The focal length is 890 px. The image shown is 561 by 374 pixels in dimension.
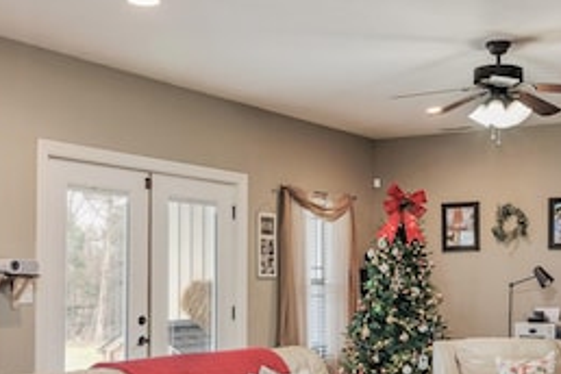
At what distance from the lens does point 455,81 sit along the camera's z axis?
6091 millimetres

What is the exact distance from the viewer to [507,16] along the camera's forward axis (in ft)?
15.0

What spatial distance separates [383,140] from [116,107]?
11.1 ft

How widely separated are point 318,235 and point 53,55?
303 centimetres

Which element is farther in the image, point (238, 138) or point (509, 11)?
point (238, 138)

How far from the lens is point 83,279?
5592mm

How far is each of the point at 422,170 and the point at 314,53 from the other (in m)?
3.16

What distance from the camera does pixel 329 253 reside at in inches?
309

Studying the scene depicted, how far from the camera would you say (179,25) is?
492 cm

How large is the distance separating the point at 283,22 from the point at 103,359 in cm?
240

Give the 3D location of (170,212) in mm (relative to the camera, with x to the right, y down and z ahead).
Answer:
(-748, 181, 6248)

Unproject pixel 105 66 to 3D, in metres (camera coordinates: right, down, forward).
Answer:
(-1.09, -0.75, 5.84)

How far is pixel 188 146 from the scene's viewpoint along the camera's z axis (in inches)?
252

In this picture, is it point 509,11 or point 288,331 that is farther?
point 288,331

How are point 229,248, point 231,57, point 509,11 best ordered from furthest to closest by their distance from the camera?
point 229,248 > point 231,57 > point 509,11

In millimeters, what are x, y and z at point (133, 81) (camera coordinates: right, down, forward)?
(-949, -679, 6046)

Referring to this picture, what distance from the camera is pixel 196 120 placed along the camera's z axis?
6511mm

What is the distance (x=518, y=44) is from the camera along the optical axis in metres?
5.09

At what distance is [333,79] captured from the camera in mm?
6103

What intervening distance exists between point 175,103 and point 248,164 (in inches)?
34.8

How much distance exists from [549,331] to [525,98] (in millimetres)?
2541

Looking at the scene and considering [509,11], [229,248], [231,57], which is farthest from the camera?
[229,248]
